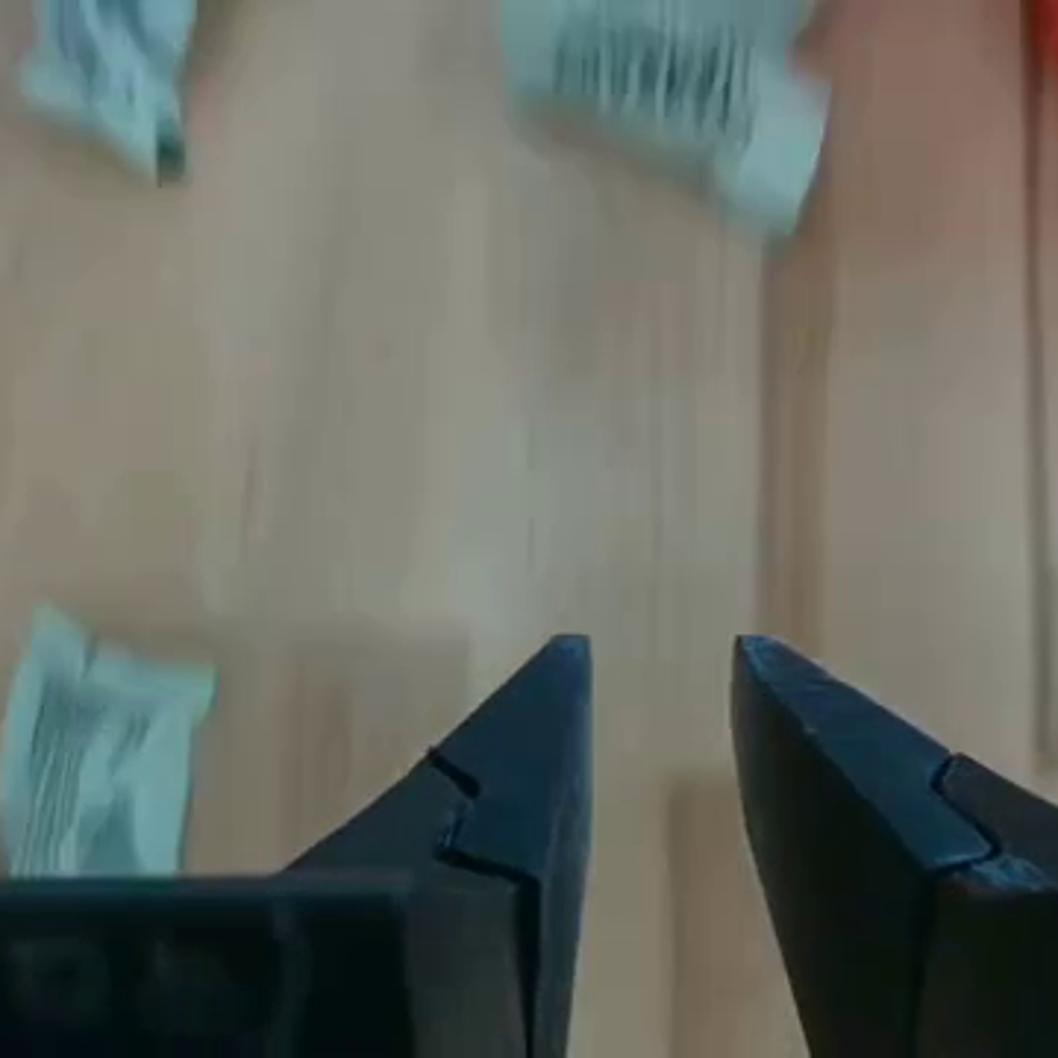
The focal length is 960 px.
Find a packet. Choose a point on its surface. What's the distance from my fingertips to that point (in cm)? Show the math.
Where the fingertips would meet: at (684, 690), depth ≈ 10.9 cm
Packet: at (98, 733), depth ≈ 14.1 cm
Forward = object depth - fingertip depth = 14.1 - 10.9 = 3.2 cm
Right of the fingertips ≈ -8.3 cm
Down from the fingertips ≈ 1.2 cm
Distance = √(forward² + right² + down²) = √(3.2² + (-8.3)² + 1.2²) = 9.0 cm
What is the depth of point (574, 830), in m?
0.083
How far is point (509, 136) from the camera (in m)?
0.153
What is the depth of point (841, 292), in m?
0.150
